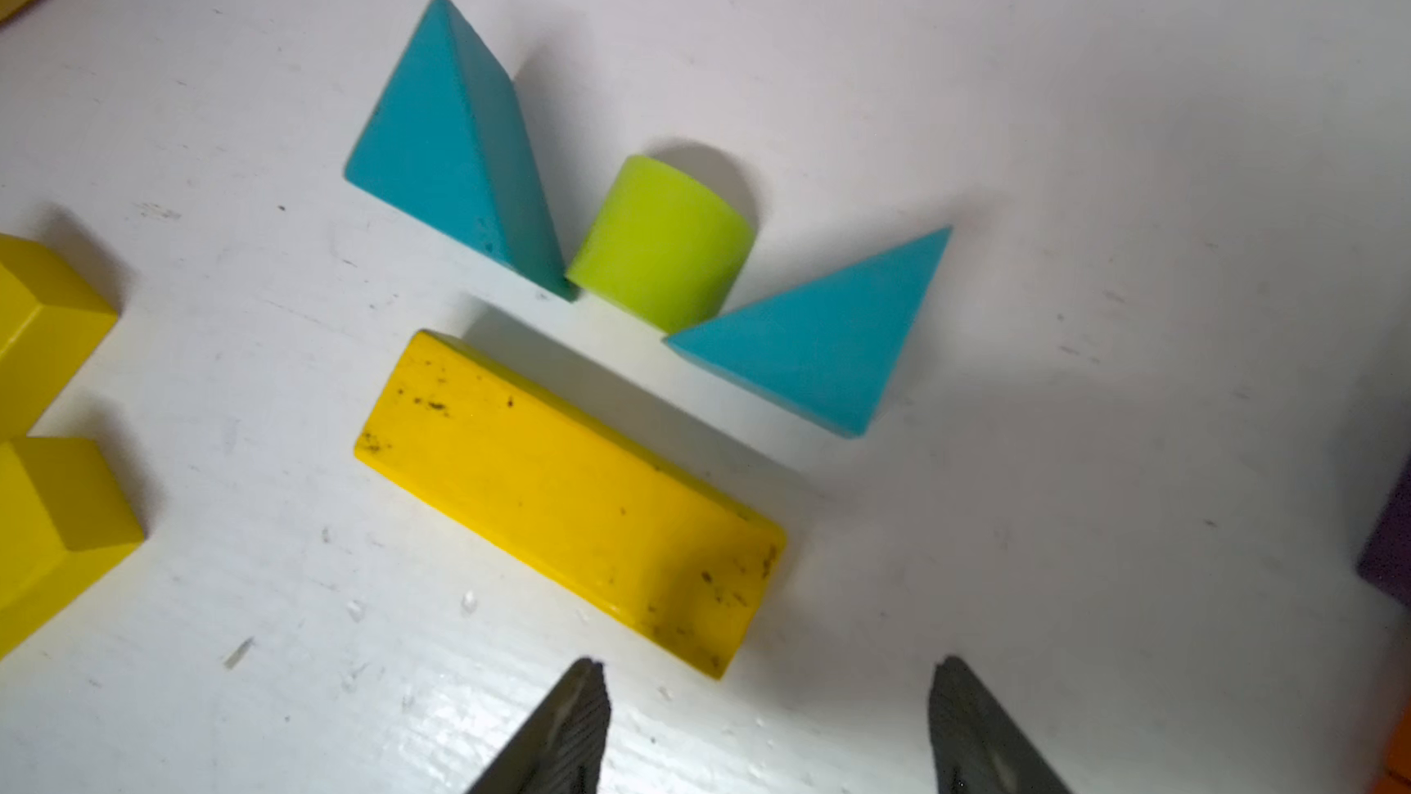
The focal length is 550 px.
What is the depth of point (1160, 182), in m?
0.13
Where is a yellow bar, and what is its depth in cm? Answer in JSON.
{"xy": [574, 500], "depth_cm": 11.4}
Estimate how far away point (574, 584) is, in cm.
11.2
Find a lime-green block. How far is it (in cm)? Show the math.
Pixel: (664, 240)
Endpoints: (599, 211), (731, 285)
Size in the image = sqrt((731 - 599)^2 + (285 - 211)^2) = 151 px
Actual size ≈ 3.2 cm
Distance = focal length * actual size / size in the image = 550 * 3.2 / 151 = 11.7 cm
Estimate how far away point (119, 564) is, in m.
0.13
